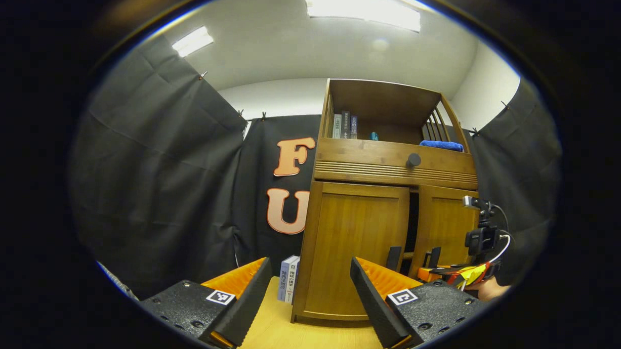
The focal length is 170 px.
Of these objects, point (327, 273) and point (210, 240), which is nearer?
point (327, 273)

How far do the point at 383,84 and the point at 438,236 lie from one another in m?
0.764

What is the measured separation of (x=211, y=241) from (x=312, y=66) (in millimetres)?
2433

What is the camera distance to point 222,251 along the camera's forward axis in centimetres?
82.0

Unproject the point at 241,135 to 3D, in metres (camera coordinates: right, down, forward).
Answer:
(-0.567, -0.370, 1.219)

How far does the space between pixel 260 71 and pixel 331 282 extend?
9.039 feet

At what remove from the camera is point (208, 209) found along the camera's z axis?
82.7 centimetres

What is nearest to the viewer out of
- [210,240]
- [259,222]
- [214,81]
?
[210,240]

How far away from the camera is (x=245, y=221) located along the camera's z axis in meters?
1.004

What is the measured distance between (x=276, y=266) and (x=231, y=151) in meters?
0.967

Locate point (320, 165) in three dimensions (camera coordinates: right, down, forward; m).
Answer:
(0.029, -0.032, 0.479)

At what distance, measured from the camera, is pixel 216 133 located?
3.173ft

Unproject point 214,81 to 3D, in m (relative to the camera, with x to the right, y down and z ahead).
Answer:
(-1.738, -1.934, 2.080)

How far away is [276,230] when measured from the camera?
0.959 meters

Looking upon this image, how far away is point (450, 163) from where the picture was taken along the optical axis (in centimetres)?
38.0

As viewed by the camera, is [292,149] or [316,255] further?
[292,149]

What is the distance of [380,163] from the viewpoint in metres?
0.439

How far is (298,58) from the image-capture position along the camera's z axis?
163.7 centimetres

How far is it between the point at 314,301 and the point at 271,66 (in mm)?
2724

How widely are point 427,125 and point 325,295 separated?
1.040 meters

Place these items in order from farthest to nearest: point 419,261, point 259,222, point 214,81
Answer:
point 214,81 → point 259,222 → point 419,261

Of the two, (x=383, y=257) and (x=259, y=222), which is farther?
(x=259, y=222)

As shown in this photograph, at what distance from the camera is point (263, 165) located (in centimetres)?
112.6
